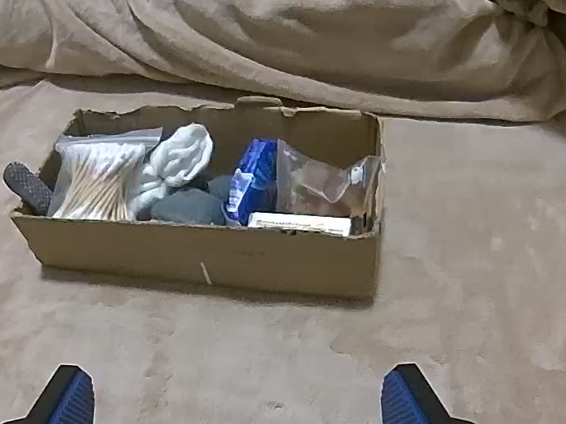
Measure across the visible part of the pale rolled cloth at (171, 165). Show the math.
Actual span: about 8.0 cm
Endpoints: (127, 206), (208, 132)
Span in pixels = sqrt((208 - 127)^2 + (206 - 132)^2) = 110 px
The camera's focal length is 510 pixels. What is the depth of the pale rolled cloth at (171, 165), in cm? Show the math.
Distance from the camera = focal length * actual span / span in pixels = 510 * 8.0 / 110 = 37.1 cm
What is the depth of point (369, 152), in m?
0.373
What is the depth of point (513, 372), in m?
0.279
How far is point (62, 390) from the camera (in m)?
0.103
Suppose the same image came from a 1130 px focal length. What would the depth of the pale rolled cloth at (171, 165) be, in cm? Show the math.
Distance from the camera = focal length * actual span / span in pixels = 1130 * 8.0 / 110 = 82.2 cm
